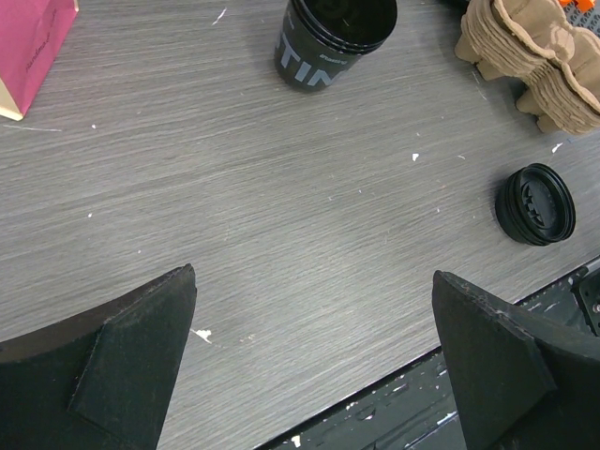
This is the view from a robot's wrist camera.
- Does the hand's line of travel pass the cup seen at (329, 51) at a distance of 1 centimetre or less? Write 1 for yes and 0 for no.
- 0
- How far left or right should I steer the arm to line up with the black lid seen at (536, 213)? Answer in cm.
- With respect to the gripper tips, the lateral displacement of the black lid seen at (536, 213) is 25.0 centimetres to the right.
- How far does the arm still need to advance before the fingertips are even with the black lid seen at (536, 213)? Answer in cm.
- For the fingertips to be even with the black lid seen at (536, 213), the arm must advance 22.5 centimetres.
